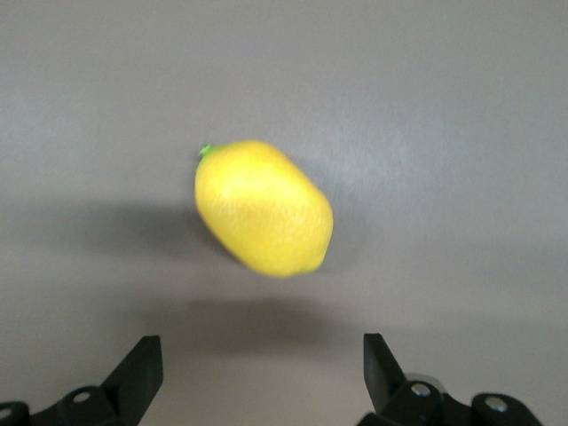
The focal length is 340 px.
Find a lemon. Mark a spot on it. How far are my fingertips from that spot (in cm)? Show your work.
Where the fingertips would meet: pixel (263, 339), depth ≈ 16.4 cm
Lemon: pixel (264, 210), depth ≈ 16.1 cm
Ahead = object depth − fingertip depth = 16.1 − 16.4 = -0.3 cm
Right of the fingertips ≈ 0.1 cm
Down from the fingertips ≈ -6.1 cm
Total distance = √(ahead² + right² + down²) = √((-0.3)² + 0.1² + (-6.1)²) = 6.1 cm
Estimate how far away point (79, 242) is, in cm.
21.9
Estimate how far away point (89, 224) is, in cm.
21.8
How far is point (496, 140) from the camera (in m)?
0.22
